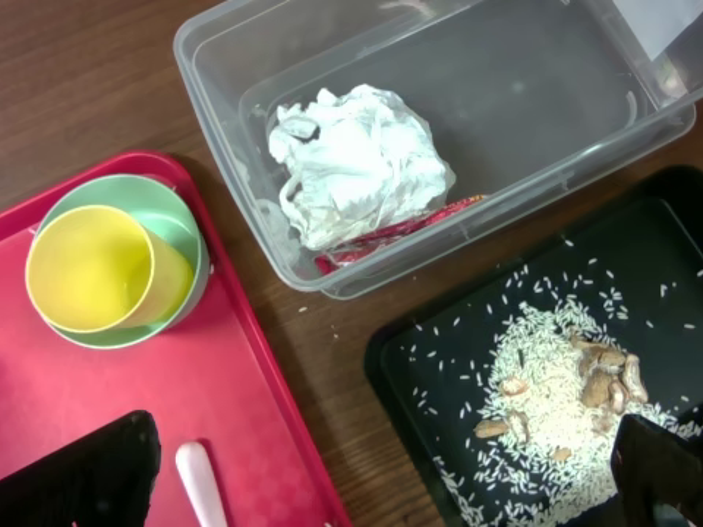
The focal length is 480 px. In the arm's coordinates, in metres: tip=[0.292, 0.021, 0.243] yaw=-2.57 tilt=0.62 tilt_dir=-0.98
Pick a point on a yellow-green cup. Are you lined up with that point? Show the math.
Yellow-green cup: pixel (107, 277)
Where the gripper would land if it went straight down: (392, 377)
Offset right in the picture ≈ -0.195 m
Offset up in the picture ≈ 0.067 m
Picture right, in the arm's axes = (cos(yaw), sin(yaw)) = (cos(-2.57), sin(-2.57)) = (-0.841, -0.541)
Picture up, in the arm's axes = (-sin(yaw), cos(yaw)) = (0.541, -0.841)
Move = offset right * picture right + offset up * picture up = -0.195 * (-0.841, -0.541) + 0.067 * (0.541, -0.841) = (0.200, 0.049) m
New position = tip + move = (0.292, 0.021) + (0.200, 0.049) = (0.492, 0.070) m
Distance to move = sqrt(0.200^2 + 0.049^2) = 0.206 m
Lined up (within 0.02 m)? 0.206 >= 0.02, so no
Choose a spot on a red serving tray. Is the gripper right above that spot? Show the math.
Red serving tray: pixel (24, 390)
Where the gripper would land if it went straight down: (392, 377)
Offset right in the picture ≈ -0.274 m
Offset up in the picture ≈ -0.012 m
Picture right, in the arm's axes = (cos(yaw), sin(yaw)) = (cos(-2.57), sin(-2.57)) = (-0.841, -0.541)
Picture up, in the arm's axes = (-sin(yaw), cos(yaw)) = (0.541, -0.841)
Move = offset right * picture right + offset up * picture up = -0.274 * (-0.841, -0.541) + (-0.012) * (0.541, -0.841) = (0.224, 0.158) m
New position = tip + move = (0.292, 0.021) + (0.224, 0.158) = (0.516, 0.179) m
Distance to move = sqrt(0.224^2 + 0.158^2) = 0.274 m
Lined up (within 0.02 m)? 0.274 >= 0.02, so no
